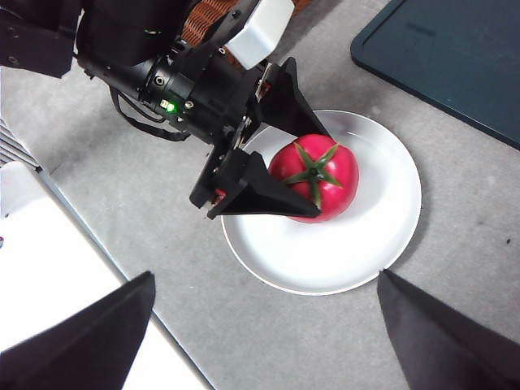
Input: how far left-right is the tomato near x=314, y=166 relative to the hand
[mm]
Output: Right 37 mm.
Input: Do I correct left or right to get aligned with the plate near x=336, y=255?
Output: Right.
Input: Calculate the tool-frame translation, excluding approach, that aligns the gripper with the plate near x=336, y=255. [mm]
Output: Right 62 mm and down 98 mm.
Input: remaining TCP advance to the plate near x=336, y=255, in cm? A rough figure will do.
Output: 18 cm.
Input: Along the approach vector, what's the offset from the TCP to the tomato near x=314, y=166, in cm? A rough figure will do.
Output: 17 cm.
